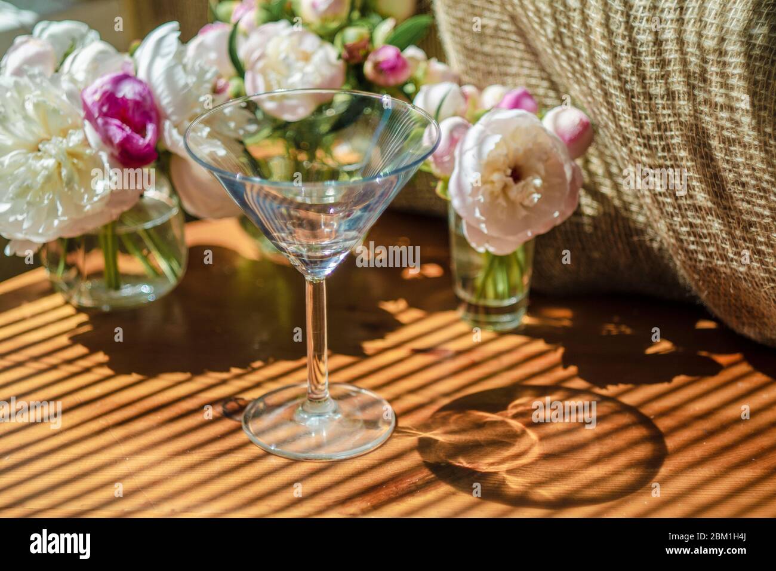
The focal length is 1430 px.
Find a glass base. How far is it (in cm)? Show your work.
Location: (319, 423)
Opposite edges: (243, 423), (395, 421)
Apparent span = sqrt((395 - 243)^2 + (423 - 421)^2) = 152 px
Actual span: about 7.4 cm
Distance from the camera = focal length * actual span / apparent span = 1430 * 7.4 / 152 = 69.6 cm
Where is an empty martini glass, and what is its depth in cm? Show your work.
Location: (316, 229)
Opposite edges: (310, 89), (319, 459)
Apparent span = sqrt((319 - 310)^2 + (459 - 89)^2) = 370 px
Actual span: about 17.7 cm
Distance from the camera = focal length * actual span / apparent span = 1430 * 17.7 / 370 = 68.4 cm
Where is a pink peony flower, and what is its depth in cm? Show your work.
Location: (512, 180)
Opposite edges: (498, 253), (524, 111)
Apparent span = sqrt((524 - 498)^2 + (253 - 111)^2) = 144 px
Actual span: about 7.1 cm
Distance from the camera = focal length * actual span / apparent span = 1430 * 7.1 / 144 = 70.5 cm
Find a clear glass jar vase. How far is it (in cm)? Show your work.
Location: (123, 256)
Opposite edges: (57, 289), (182, 227)
Apparent span = sqrt((182 - 57)^2 + (289 - 227)^2) = 140 px
Actual span: about 7.8 cm
Distance from the camera = focal length * actual span / apparent span = 1430 * 7.8 / 140 = 79.7 cm
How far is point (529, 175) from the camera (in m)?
0.708
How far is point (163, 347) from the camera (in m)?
0.761
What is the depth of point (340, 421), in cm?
70.0
